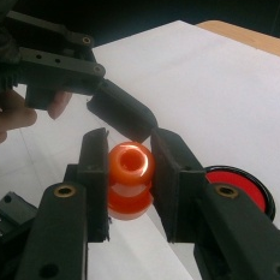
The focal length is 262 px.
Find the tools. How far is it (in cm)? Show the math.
Location: (129, 172)
Edges: (129, 219), (132, 142)
Span in pixels = √((132 - 129)² + (219 - 142)²) = 77 px
Actual span ≈ 2.8 cm
Depth = focal length · actual span / span in pixels = 262 · 2.8 / 77 = 9.5 cm
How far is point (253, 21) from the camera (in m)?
1.03
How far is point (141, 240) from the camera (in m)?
0.21
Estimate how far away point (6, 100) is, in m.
0.17
